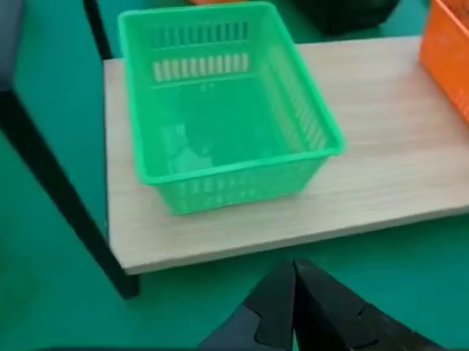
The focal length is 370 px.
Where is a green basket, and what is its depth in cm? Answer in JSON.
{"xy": [236, 132], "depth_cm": 28.4}
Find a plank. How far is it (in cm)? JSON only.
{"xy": [414, 173], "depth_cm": 28.1}
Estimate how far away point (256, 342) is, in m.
0.059
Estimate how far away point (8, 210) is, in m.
0.279
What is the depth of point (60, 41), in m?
0.388
